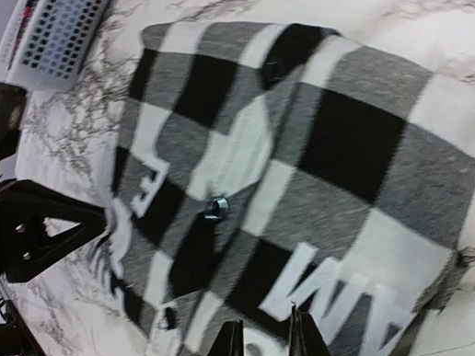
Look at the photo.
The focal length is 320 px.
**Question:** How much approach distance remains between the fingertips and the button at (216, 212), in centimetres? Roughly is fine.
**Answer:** 7

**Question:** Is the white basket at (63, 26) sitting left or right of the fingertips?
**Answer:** left

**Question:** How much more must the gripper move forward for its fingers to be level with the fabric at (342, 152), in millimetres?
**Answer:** 54

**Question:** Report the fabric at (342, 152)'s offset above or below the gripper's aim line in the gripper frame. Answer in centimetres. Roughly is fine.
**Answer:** 4 up

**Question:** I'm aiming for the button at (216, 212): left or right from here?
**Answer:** left

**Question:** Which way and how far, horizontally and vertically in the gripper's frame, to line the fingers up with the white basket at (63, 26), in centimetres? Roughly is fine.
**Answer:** 25 to the left and 11 up

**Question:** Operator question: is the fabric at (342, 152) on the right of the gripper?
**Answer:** yes

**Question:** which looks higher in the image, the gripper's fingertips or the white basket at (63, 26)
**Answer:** the white basket at (63, 26)

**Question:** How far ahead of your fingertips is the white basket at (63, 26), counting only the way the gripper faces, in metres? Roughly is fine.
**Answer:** 0.32

